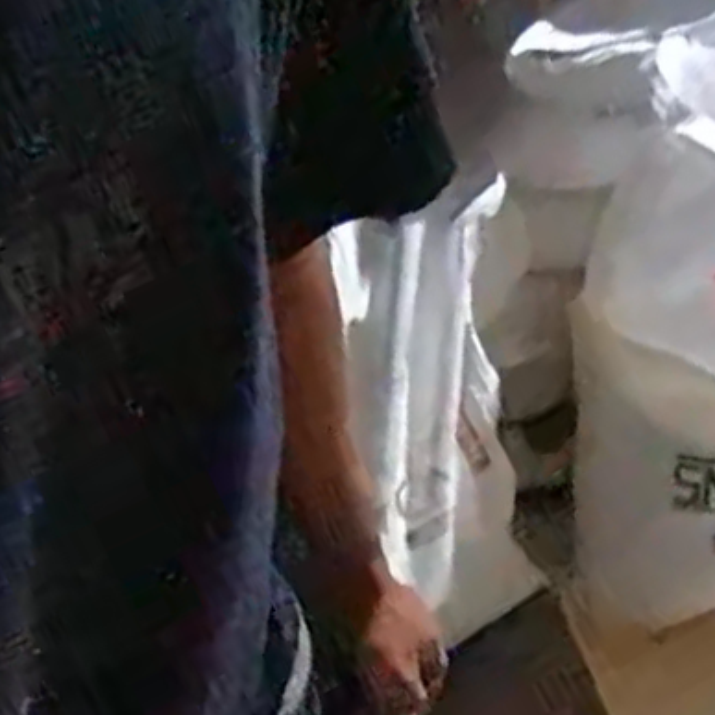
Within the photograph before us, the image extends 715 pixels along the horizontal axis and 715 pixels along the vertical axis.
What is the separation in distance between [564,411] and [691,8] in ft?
1.859

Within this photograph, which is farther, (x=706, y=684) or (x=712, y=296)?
(x=706, y=684)

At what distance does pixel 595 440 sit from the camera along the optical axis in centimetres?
163.4

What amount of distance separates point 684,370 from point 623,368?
0.277 ft

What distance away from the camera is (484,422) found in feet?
4.615

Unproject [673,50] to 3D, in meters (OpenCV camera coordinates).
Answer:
(0.346, -0.335, 1.294)

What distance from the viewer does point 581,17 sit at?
1281mm

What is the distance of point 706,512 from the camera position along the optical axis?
147.5 centimetres

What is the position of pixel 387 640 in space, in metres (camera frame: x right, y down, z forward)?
(0.017, 0.166, 0.687)

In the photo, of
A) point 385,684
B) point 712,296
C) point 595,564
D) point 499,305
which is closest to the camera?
point 385,684

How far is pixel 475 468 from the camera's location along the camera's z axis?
143.0 cm

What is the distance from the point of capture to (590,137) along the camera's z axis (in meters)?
1.319

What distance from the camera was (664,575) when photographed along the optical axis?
1.580m

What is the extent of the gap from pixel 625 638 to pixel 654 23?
0.886 meters

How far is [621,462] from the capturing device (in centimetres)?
159.4

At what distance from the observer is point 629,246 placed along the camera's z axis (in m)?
1.332

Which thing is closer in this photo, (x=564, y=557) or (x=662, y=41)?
(x=662, y=41)

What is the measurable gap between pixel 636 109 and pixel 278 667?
36.76 inches

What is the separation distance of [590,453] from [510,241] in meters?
0.366

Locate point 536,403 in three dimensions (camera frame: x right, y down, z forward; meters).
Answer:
(0.246, 0.063, 1.610)

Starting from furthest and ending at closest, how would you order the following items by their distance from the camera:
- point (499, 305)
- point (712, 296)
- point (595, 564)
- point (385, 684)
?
point (595, 564) > point (499, 305) > point (712, 296) > point (385, 684)

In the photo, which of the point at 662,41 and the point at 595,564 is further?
the point at 595,564

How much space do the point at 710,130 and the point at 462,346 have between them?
381mm
